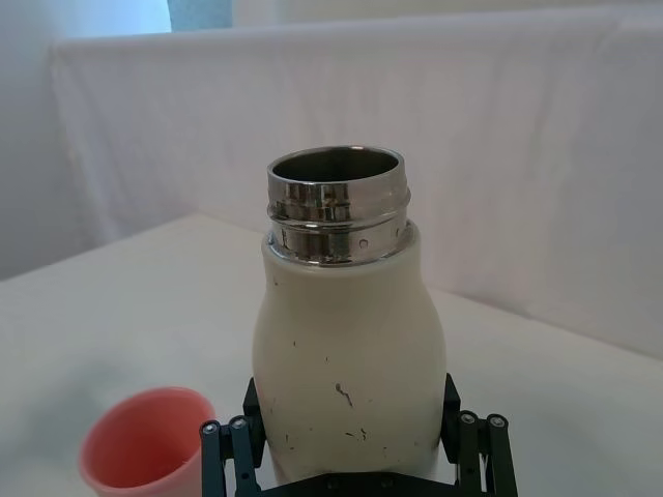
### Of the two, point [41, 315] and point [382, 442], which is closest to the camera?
Point [382, 442].

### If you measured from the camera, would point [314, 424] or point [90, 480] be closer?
Point [314, 424].

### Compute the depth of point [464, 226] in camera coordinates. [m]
Roughly 0.451 metres.

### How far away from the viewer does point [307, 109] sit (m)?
Roughly 0.510 metres.

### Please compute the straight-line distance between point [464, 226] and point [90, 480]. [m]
Roughly 0.393 metres.

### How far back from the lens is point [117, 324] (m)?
Roughly 0.451 metres.

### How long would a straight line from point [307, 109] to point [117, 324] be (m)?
Roughly 0.338 metres.

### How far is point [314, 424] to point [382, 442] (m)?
Roughly 0.022 metres.

